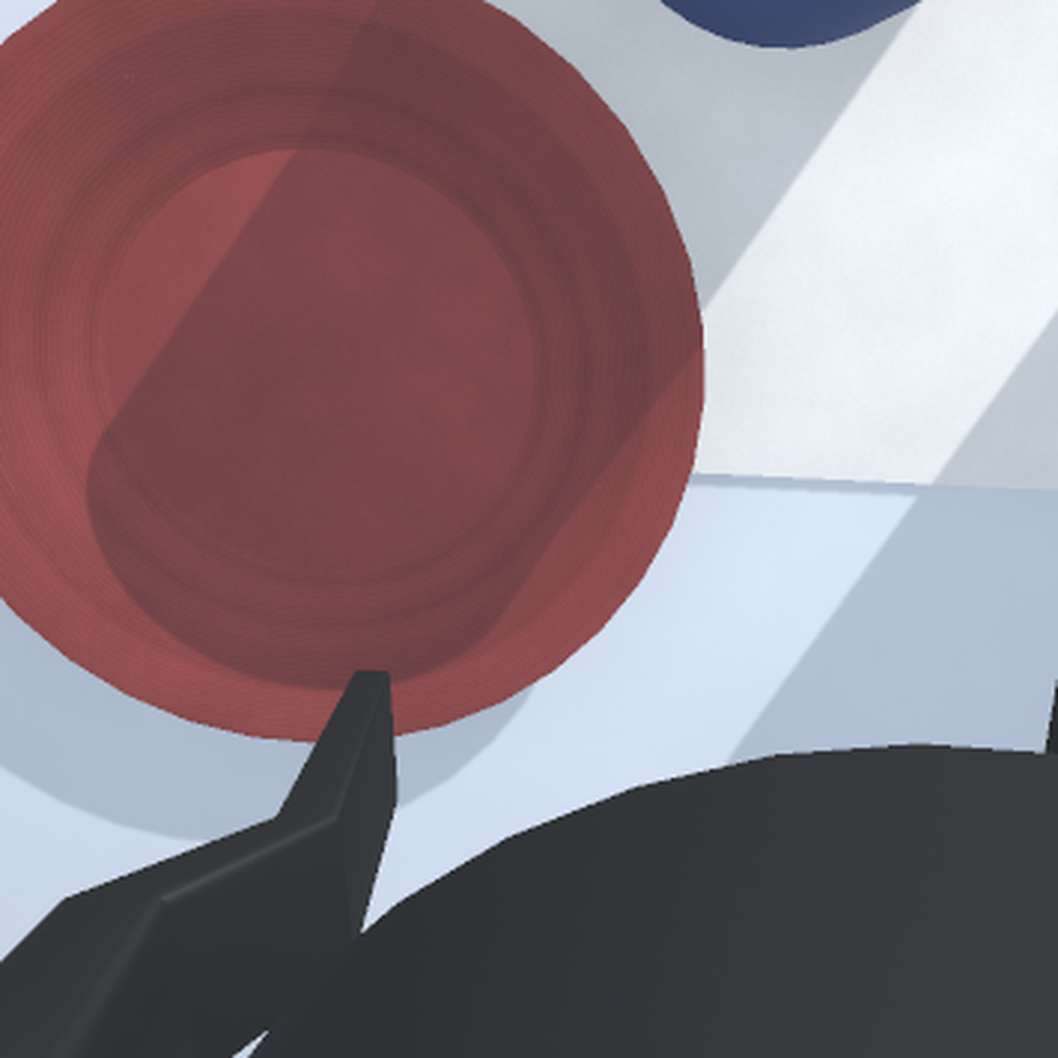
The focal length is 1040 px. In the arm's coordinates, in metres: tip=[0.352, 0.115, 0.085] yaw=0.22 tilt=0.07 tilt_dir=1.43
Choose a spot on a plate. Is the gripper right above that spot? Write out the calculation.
Plate: at (296, 338)
Going straight down, the gripper lands at: (647, 492)
Offset right in the image: about -0.079 m
Offset up in the image: about 0.032 m
Image right, in the arm's axes = (cos(yaw), sin(yaw)) = (cos(0.22), sin(0.22)) = (0.976, 0.218)
Image up, in the arm's axes = (-sin(yaw), cos(yaw)) = (-0.218, 0.976)
Move = offset right * image right + offset up * image up = -0.079 * (0.976, 0.218) + 0.032 * (-0.218, 0.976) = (-0.084, 0.014) m
Goal = tip + move = (0.352, 0.115) + (-0.084, 0.014) = (0.268, 0.129) m
Distance to move = sqrt((-0.084)^2 + 0.014^2) = 0.085 m
Lined up (within 0.02 m)? 0.085 >= 0.02, so no
